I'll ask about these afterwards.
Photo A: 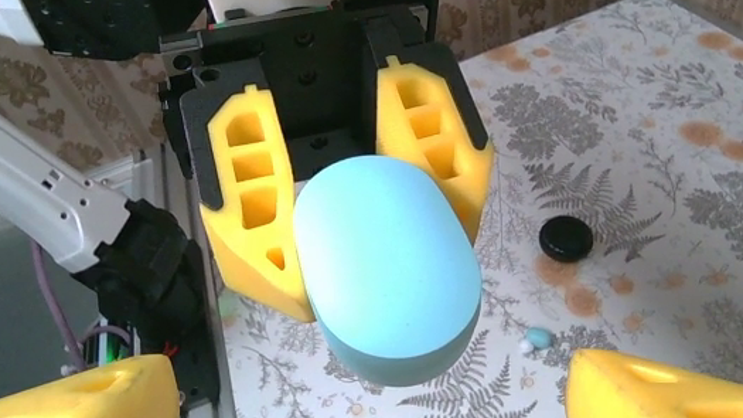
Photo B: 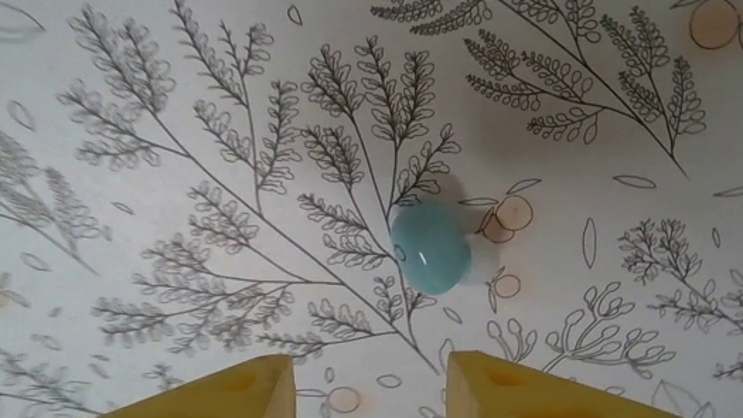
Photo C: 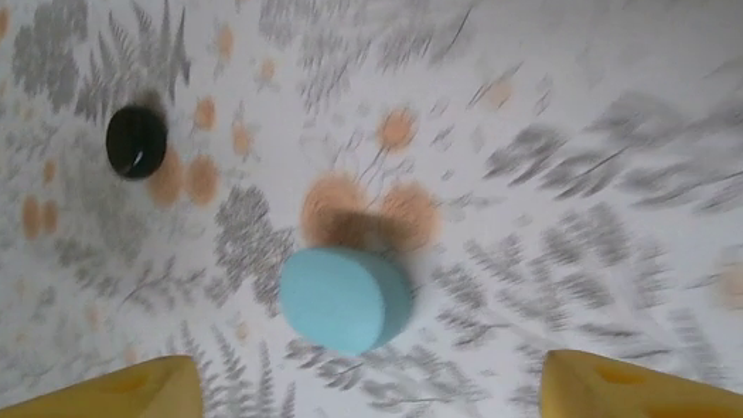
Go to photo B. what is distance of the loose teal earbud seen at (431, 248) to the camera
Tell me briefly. Around 12.4 centimeters.
